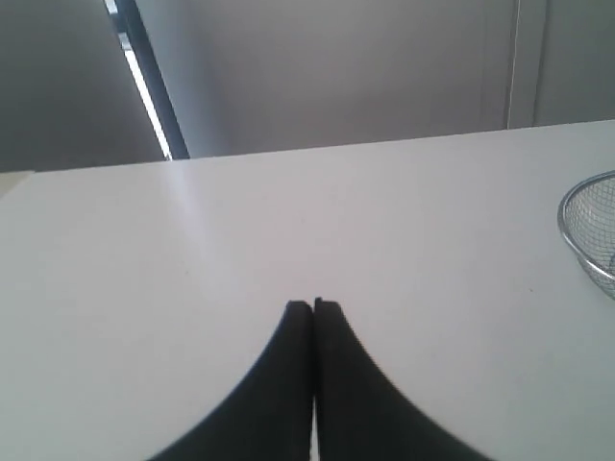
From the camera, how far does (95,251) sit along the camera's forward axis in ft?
2.019

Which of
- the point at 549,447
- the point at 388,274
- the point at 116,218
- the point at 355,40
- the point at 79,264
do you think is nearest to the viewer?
the point at 549,447

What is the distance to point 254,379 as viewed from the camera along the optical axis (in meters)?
0.081

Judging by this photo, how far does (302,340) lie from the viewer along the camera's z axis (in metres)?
0.094

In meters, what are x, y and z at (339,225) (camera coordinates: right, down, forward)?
(0.042, 0.020, 0.588)

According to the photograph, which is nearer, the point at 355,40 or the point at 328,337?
the point at 328,337

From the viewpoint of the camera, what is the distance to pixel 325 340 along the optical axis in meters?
0.094

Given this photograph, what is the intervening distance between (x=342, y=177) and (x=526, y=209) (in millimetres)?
250

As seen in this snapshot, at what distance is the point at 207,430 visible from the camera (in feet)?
0.215

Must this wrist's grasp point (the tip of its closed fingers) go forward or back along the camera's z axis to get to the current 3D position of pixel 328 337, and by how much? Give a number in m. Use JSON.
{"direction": "back", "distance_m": 0.024}

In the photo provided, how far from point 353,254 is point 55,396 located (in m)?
0.318

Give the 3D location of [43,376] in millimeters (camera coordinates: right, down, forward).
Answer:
(-244, 156, 445)

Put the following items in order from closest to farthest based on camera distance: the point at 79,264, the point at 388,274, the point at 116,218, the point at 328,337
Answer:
the point at 328,337 < the point at 388,274 < the point at 79,264 < the point at 116,218

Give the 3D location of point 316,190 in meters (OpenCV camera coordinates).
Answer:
(0.015, -0.027, 0.672)

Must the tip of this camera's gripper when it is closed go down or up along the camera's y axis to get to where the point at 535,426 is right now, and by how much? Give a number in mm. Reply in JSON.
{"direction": "down", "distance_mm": 125}

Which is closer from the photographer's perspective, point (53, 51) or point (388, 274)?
point (388, 274)

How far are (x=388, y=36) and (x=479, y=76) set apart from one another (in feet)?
0.648

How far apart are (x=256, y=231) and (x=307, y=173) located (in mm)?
162

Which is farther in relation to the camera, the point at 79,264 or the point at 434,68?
the point at 434,68

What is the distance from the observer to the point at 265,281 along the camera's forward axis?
51.6 cm

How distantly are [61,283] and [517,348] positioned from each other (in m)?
0.496

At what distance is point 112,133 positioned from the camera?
0.996m

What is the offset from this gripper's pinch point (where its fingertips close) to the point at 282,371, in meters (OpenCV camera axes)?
(-0.006, -0.004, -0.037)

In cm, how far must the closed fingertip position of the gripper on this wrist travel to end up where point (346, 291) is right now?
37.1

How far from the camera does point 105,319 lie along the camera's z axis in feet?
1.647

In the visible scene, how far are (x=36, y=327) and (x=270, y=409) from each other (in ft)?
1.723

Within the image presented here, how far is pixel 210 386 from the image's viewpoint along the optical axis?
1.348 ft
